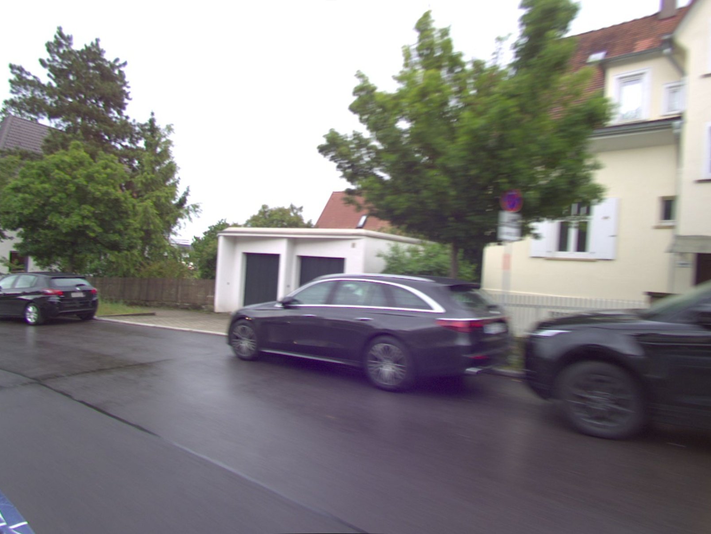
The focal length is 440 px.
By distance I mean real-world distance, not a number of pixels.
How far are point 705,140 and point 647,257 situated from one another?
9.52 feet

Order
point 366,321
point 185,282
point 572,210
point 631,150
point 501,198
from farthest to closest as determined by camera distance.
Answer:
point 185,282, point 631,150, point 572,210, point 501,198, point 366,321

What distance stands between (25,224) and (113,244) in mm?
2904

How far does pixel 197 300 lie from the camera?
17663 mm

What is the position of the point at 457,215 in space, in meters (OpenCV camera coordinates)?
(1.97, -0.98, 8.74)

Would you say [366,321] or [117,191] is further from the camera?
[117,191]

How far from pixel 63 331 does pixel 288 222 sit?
9.92m

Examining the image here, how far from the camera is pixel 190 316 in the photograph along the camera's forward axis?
16785 mm

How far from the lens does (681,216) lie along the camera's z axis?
36.9 feet

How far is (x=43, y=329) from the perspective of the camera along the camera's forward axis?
11.9 meters

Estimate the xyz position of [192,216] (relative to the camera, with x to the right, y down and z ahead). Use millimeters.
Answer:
(-8465, -2518, 22594)

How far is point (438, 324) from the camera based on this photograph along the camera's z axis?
533cm

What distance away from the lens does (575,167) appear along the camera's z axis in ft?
24.0

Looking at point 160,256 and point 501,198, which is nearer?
point 501,198

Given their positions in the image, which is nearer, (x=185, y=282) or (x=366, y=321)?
(x=366, y=321)

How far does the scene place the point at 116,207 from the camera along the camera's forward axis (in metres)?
15.5

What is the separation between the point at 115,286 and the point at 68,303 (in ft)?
27.1

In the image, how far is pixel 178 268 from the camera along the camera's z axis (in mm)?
23373

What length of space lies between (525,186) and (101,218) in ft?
48.4

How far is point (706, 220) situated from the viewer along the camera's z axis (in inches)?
414

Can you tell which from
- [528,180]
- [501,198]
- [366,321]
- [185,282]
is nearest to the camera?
[366,321]

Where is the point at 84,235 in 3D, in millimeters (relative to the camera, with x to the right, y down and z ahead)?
(-9406, -1075, 14910)

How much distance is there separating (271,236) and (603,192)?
10.4 metres
